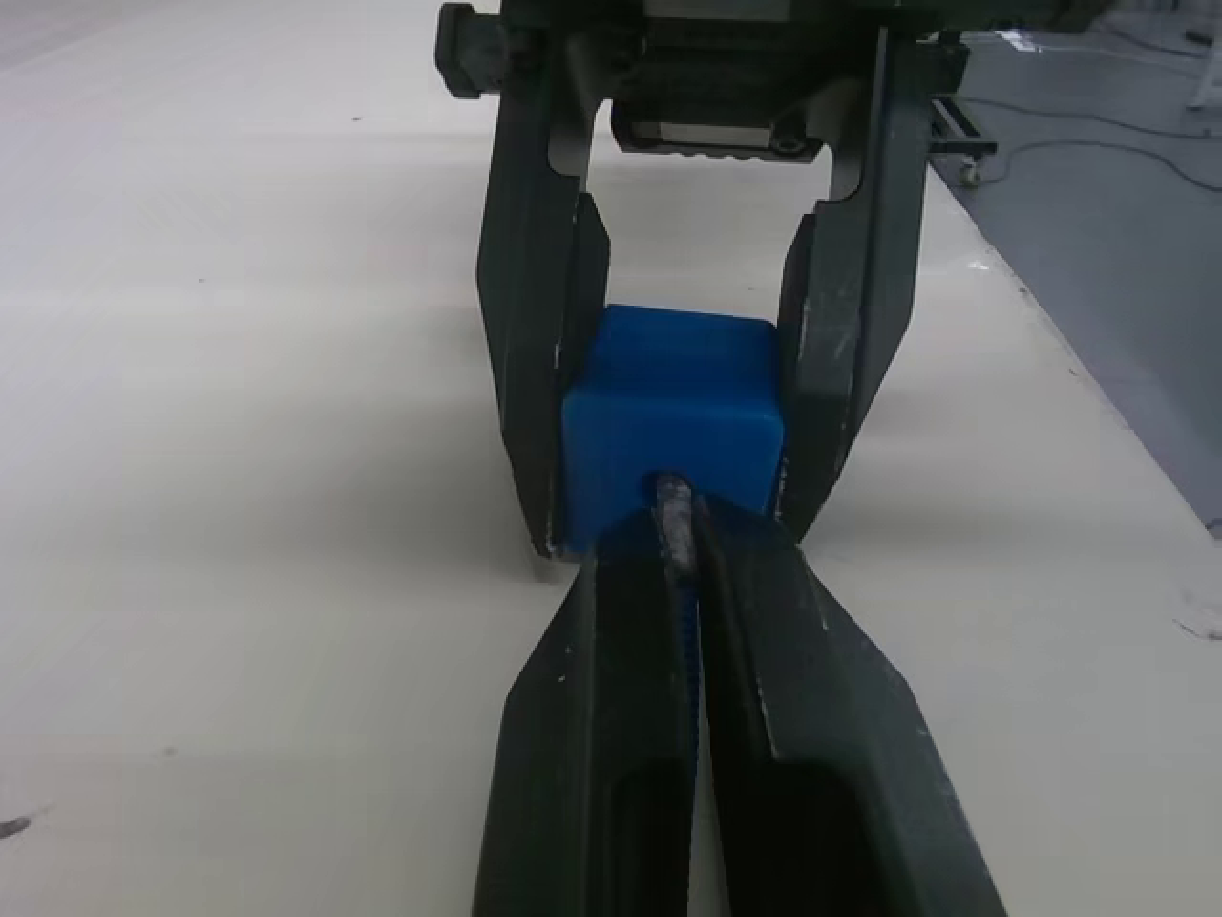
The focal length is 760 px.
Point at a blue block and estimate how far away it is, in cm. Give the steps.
Location: (673, 392)
Endpoints: (562, 430), (781, 422)
Apparent size = √((781 − 562)² + (430 − 422)²) = 219 px
True size ≈ 2.9 cm
Distance from the camera = focal length × true size / apparent size = 760 × 2.9 / 219 = 10.1 cm
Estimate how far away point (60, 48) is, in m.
0.37
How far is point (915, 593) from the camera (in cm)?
11.0
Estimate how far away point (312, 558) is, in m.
0.12
